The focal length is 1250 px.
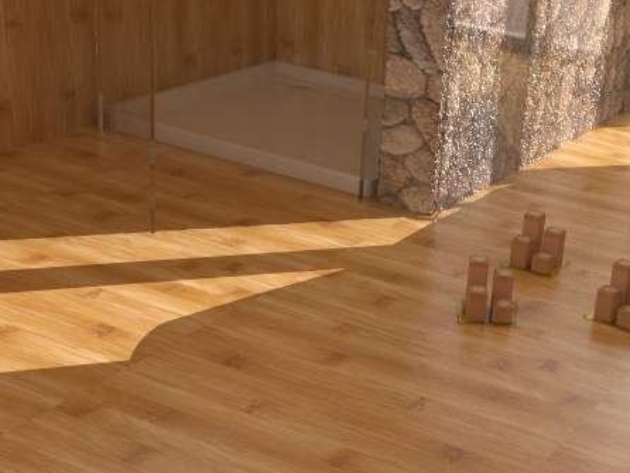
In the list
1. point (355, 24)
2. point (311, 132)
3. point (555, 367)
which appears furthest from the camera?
point (355, 24)

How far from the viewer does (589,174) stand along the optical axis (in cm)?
385

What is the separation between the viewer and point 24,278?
2.93 m

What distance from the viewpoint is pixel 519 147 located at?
3736 millimetres

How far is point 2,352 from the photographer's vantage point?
8.49 feet

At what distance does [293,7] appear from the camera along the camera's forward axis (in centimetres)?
467

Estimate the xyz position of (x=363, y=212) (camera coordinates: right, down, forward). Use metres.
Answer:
(0.13, -0.07, 3.43)

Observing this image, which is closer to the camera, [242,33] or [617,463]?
[617,463]

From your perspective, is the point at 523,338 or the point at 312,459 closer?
the point at 312,459

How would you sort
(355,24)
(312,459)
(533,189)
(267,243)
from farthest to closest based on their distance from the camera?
(355,24) > (533,189) > (267,243) > (312,459)

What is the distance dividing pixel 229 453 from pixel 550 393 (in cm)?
68

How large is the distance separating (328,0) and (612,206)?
4.90ft

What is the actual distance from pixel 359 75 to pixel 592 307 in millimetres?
1904

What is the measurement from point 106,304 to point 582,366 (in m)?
1.05

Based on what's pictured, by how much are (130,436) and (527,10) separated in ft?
6.08

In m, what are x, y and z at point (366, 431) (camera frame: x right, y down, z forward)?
(0.10, 0.36, 2.34)

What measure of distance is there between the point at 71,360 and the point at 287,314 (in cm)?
49

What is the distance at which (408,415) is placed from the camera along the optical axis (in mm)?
2401

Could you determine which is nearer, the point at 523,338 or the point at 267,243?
the point at 523,338

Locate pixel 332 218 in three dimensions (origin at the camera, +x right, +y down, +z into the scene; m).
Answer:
(0.05, -0.05, 3.38)

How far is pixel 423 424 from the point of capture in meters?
2.37

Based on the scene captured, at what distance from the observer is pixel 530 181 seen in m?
3.75

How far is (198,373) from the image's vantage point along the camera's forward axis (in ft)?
8.31
